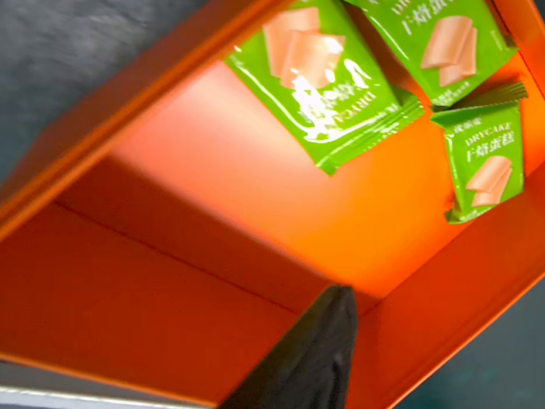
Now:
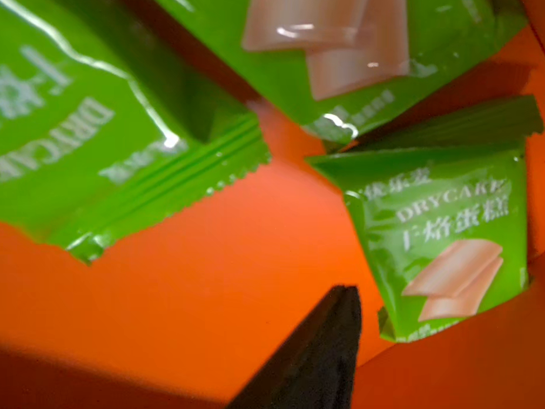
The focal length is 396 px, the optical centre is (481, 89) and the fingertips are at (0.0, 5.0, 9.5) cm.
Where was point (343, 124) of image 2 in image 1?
[449, 97]
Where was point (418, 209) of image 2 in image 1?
[474, 139]
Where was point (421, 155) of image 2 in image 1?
[477, 110]
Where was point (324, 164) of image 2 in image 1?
[438, 117]
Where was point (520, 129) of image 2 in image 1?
[518, 96]
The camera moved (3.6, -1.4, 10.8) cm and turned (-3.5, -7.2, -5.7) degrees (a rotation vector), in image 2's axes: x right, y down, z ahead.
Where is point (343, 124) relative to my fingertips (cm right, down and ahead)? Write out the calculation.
Match in image 1: (449, 97)
Lens distortion: small
Without the rotation = (449, 97) rotated by (3.5, 7.2, 5.7) degrees = (499, 72)
Disparity in x = 499 - 343 = 156 px
Pixels from centre = 499 - 481 = 18 px
Depth = (focal length × move right - pixels from centre × move ahead) / disparity = (396 × 3.6 - 18 × 10.8) / 156 = (1425.6 - 194.4) / 156 = 1231.2 / 156 = 7.9 cm
Right of the camera = (x - centre x) × depth / focal length = (343 - 481) × 7.9 / 396 = -2.8 cm
Down from the camera = (y - centre y) × depth / focal length = (124 - 89) × 7.9 / 396 = 0.7 cm
From the fingertips = (right, down, depth) - fingertips = (-2.8, 0.7, 7.9) - (0.0, 5.0, 9.5) = (-2.8, -4.3, -1.6) cm
Between the fingers? no
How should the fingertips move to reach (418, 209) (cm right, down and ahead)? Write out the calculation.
Match in image 1: (474, 139)
Lens distortion: small
Without the rotation = (474, 139) rotated by (3.5, 7.2, 5.7) degrees = (520, 116)
Disparity in x = 520 - 418 = 102 px
Pixels from centre = 520 - 481 = 39 px
Depth = (focal length × move right - pixels from centre × move ahead) / disparity = (396 × 3.6 - 39 × 10.8) / 102 = (1425.6 - 421.2) / 102 = 1004.4 / 102 = 9.8 cm
Right of the camera ≈ -1.6 cm
Down from the camera ≈ 2.8 cm
From the fingertips = (right, down, depth) - fingertips = (-1.6, 2.8, 9.8) - (0.0, 5.0, 9.5) = (-1.6, -2.2, 0.3) cm
Between the fingers? no
